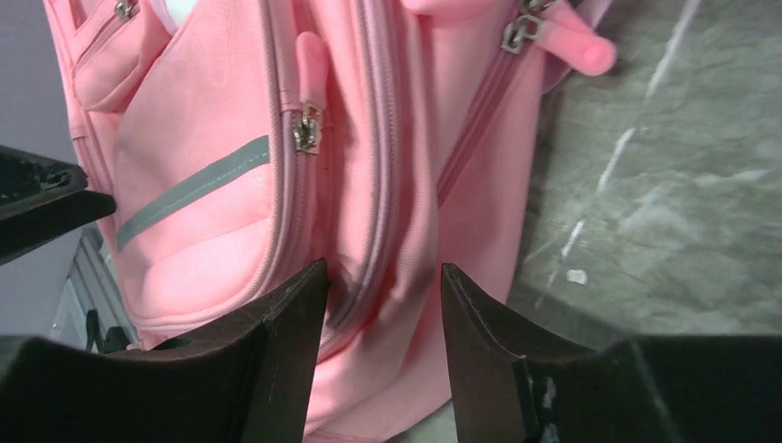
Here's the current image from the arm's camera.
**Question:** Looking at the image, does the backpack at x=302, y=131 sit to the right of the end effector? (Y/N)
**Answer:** N

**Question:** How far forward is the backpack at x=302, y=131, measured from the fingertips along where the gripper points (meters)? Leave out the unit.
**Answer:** 0.024

